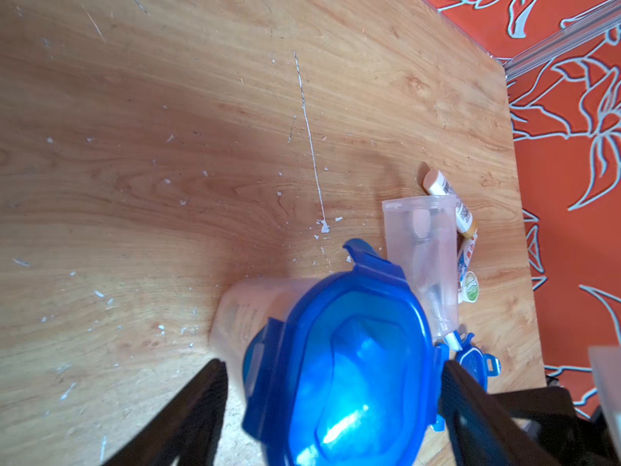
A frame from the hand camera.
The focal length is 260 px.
Operator: What's the camera's distance to the spot at (328,203)? (Unit: cm) Roughly is fine. Leave out the unit.
Robot: 28
Operator: Measure the spot at (457,45) to the spot at (495,49), straight line. (Unit: cm) Roughly is fine. Leave out the unit.
Robot: 20
Operator: I want to know how far the spot at (113,329) is from the camera. (Unit: cm) Roughly is fine. Leave out the unit.
Robot: 18
